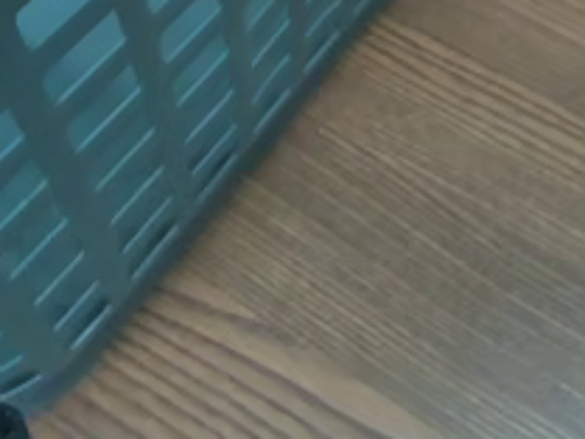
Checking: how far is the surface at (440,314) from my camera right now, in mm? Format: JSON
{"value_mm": 375}
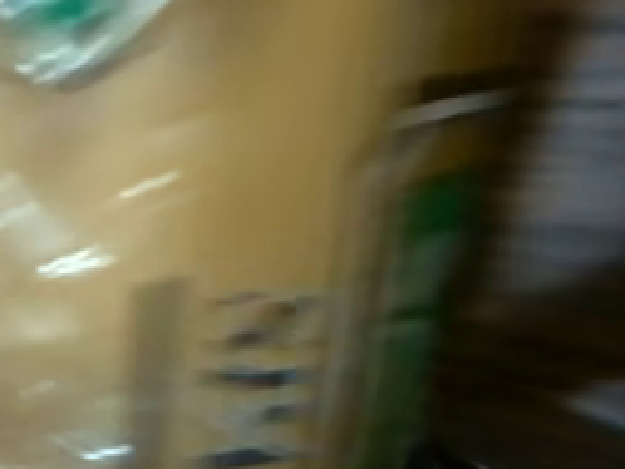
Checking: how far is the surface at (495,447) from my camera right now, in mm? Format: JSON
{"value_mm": 112}
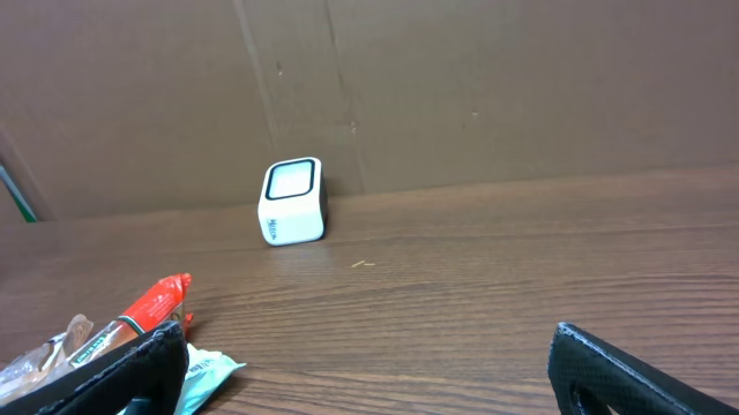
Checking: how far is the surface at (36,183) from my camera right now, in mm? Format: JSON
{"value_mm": 852}
